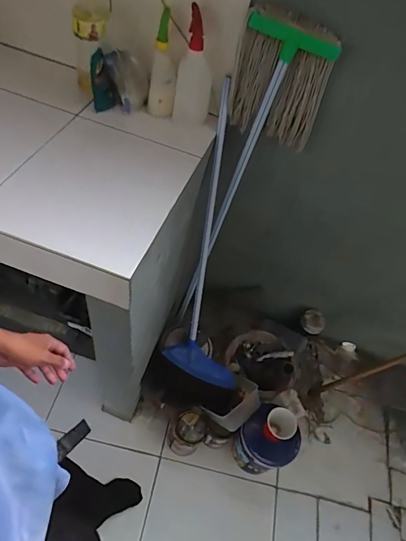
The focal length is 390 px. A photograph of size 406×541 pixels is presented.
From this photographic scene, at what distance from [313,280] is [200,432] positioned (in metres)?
0.739

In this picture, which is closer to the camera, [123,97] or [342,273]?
[123,97]

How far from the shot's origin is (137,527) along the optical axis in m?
1.160

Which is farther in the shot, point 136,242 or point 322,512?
point 322,512

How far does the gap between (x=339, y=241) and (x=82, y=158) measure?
989 mm

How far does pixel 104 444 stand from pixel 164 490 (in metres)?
0.242

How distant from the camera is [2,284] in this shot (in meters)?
1.435

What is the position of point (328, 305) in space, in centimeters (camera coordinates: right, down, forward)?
(51.1, 14.3, 160.3)

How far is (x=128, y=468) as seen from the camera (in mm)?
1266

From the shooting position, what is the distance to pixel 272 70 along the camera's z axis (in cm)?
88.7

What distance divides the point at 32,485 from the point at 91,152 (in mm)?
822

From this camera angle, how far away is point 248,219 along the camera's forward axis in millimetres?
1443

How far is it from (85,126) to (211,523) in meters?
1.212

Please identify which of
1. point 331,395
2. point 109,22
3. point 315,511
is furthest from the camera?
point 331,395

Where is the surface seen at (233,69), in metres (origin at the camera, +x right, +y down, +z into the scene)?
(0.072, -0.472, 0.921)

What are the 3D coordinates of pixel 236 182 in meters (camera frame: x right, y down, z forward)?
(0.091, -0.240, 1.068)

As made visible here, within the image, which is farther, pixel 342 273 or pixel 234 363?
pixel 342 273

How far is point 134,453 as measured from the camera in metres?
1.294

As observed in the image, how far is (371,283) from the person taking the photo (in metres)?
1.527

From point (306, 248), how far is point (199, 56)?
0.899m

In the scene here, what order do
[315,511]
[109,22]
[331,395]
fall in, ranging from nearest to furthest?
1. [109,22]
2. [315,511]
3. [331,395]

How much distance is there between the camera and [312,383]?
153.2cm

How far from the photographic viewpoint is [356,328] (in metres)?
1.609
